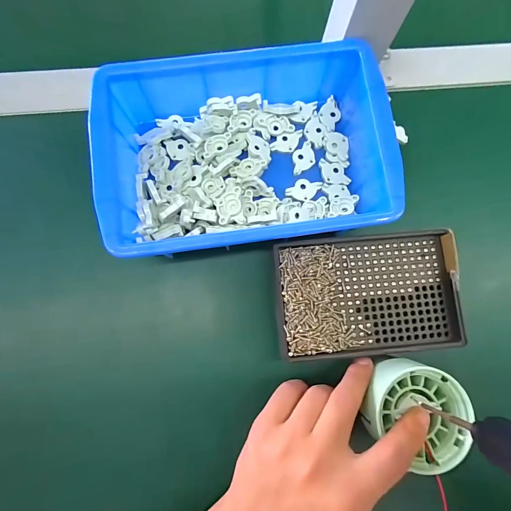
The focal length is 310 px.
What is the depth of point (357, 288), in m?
0.231
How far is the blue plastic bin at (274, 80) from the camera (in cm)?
23.3
